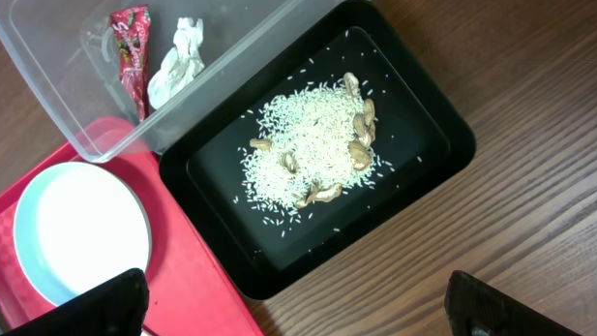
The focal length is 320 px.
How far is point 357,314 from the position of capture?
13.46 inches

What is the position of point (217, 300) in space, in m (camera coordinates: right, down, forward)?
(-0.095, 0.155, 0.365)

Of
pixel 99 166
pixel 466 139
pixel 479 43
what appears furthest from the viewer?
pixel 99 166

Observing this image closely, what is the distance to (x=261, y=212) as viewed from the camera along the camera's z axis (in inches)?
13.71

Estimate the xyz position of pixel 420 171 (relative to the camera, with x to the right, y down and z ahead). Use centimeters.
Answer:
(12.3, 0.4, 31.8)

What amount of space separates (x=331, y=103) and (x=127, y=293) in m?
0.27

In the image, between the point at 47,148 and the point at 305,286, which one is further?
the point at 47,148

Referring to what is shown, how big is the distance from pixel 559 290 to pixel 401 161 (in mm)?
200

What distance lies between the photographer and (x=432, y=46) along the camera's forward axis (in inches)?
12.23

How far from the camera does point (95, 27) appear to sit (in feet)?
1.17

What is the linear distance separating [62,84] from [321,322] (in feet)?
1.18

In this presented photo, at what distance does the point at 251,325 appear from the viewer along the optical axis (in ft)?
1.18

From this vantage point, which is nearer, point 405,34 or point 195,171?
point 405,34

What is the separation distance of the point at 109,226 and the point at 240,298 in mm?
183

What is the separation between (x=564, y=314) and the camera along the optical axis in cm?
30.8

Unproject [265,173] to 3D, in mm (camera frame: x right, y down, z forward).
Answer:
(-36, 6, 343)

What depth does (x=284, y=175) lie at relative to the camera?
339 millimetres

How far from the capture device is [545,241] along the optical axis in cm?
30.6

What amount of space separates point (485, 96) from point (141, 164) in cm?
37.8

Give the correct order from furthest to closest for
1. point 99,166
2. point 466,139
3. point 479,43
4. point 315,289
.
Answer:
point 99,166 → point 315,289 → point 479,43 → point 466,139

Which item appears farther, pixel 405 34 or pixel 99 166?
pixel 99 166

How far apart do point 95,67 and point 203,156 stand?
0.16 metres

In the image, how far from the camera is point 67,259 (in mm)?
390
